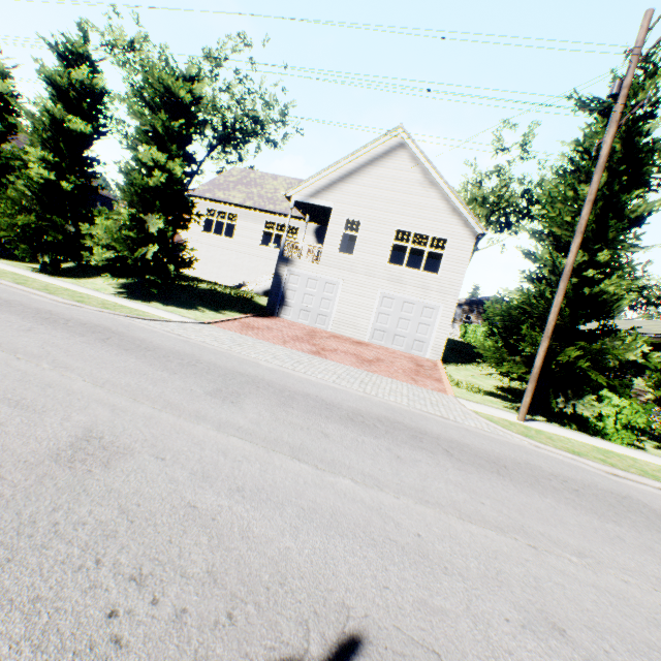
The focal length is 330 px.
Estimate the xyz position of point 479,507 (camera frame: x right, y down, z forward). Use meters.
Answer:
(2.03, 2.41, 4.49)

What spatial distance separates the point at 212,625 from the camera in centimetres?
215

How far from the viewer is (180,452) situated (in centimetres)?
399

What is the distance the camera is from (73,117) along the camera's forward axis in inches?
607

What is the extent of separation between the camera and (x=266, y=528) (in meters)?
3.12

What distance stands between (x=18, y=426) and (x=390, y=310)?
15.9 metres

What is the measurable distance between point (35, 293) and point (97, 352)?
682cm

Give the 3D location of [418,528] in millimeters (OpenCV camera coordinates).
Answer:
(990, 2218, 3707)

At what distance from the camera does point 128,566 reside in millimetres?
2406

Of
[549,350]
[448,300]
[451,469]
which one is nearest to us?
[451,469]

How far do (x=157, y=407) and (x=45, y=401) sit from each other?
1.33 meters

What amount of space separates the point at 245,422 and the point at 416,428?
149 inches

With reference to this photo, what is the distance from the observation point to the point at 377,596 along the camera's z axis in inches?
106

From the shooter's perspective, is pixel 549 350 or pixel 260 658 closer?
pixel 260 658

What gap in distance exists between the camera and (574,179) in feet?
36.5

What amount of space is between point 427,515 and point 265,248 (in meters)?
23.0

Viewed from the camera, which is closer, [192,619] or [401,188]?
[192,619]

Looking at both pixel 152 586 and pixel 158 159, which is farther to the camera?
pixel 158 159

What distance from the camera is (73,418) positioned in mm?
4137

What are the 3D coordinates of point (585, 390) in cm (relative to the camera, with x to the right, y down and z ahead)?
(867, 206, 1126)

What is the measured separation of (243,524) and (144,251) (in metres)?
14.5

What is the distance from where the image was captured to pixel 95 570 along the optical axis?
232cm

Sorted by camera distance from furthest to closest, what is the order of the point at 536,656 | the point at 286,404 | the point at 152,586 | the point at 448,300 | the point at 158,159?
the point at 448,300 → the point at 158,159 → the point at 286,404 → the point at 536,656 → the point at 152,586
